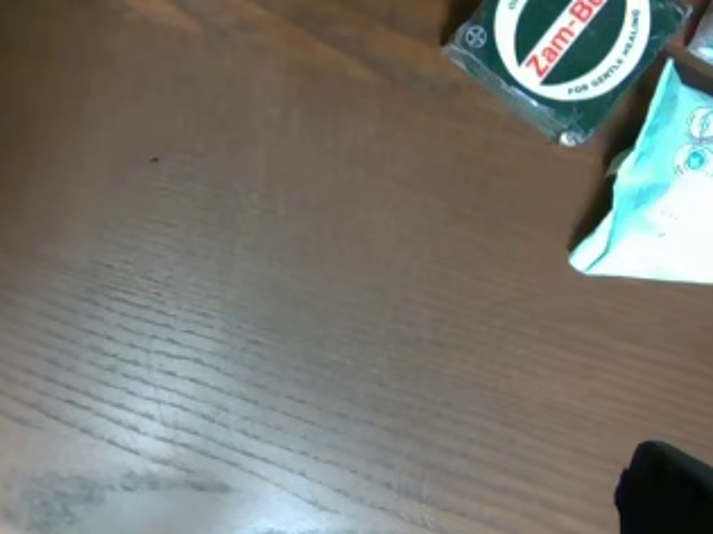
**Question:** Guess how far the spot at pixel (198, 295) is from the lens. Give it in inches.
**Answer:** 11.9 inches

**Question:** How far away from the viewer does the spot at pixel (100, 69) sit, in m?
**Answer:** 0.286 meters

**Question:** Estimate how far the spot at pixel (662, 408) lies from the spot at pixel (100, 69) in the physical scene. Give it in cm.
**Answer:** 26.9 centimeters

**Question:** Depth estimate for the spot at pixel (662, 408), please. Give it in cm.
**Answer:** 32.4 centimeters

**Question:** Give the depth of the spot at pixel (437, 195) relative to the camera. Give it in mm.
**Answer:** 304 millimeters

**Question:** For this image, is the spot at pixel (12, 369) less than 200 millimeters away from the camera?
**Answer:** No

